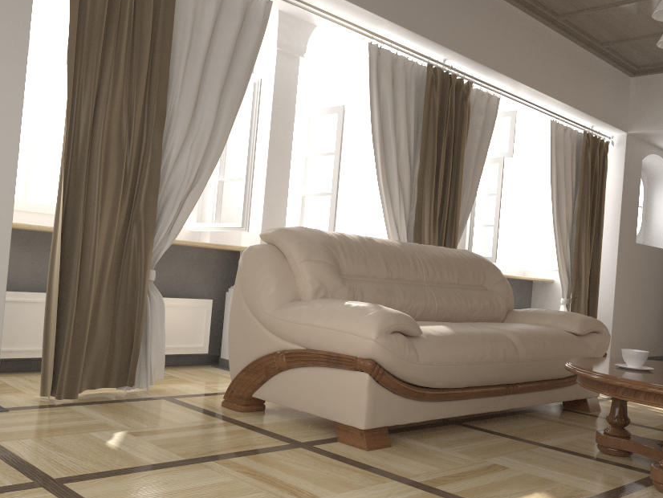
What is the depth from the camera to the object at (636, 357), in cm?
291.5
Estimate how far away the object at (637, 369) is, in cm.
290.9
